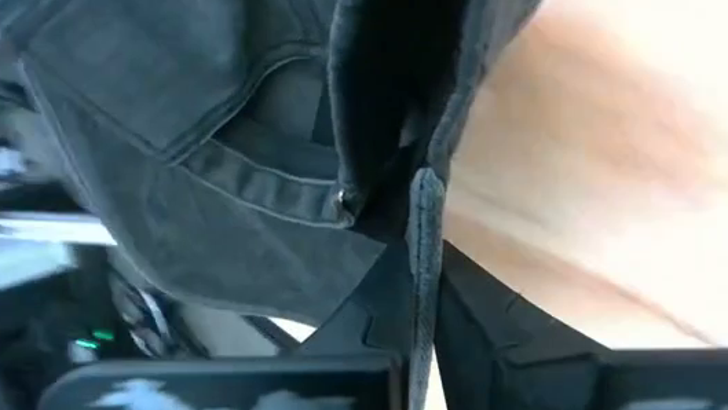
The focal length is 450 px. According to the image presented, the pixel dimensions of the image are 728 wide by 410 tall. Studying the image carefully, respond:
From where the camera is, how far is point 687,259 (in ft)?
0.476

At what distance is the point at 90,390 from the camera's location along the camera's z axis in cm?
3.6

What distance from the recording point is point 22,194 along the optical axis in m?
0.447

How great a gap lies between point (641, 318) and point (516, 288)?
4.8cm

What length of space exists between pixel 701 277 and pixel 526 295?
6.5 centimetres

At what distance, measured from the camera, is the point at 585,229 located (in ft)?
0.541

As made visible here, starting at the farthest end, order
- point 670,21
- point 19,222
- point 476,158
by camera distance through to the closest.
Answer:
point 19,222
point 476,158
point 670,21

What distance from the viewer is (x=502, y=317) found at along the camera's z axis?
2.70 inches

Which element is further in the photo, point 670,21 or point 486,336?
point 670,21

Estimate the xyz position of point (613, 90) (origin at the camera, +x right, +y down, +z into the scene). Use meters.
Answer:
(0.084, -0.039, 0.145)

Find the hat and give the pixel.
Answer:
[423, 218]

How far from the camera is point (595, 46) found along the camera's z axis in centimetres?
14.5

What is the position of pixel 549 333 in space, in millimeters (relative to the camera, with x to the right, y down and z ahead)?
(27, 18, 63)

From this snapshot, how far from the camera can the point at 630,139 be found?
0.146 meters

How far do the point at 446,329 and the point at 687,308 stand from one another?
11.5 centimetres

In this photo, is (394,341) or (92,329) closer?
(394,341)

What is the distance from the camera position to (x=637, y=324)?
16.2 centimetres

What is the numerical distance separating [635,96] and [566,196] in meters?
0.042
